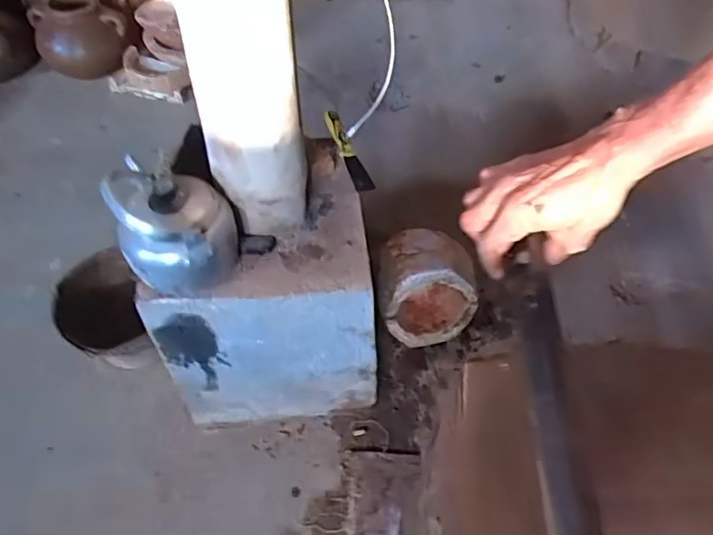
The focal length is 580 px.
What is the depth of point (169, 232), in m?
0.751
